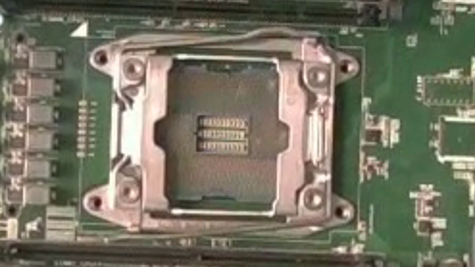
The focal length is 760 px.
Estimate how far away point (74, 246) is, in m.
0.289
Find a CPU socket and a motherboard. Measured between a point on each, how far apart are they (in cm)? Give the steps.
CPU socket: at (222, 118), depth ≈ 29.1 cm
Motherboard: at (174, 150), depth ≈ 29.0 cm
Offset across the image ≈ 2.2 cm
Depth offset = 29.1 − 29.0 = 0.1 cm
Total distance = √(offset across the image² + depth offset²) = √(2.2² + 0.1²) = 2.2 cm
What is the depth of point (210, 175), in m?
0.290
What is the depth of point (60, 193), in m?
0.292
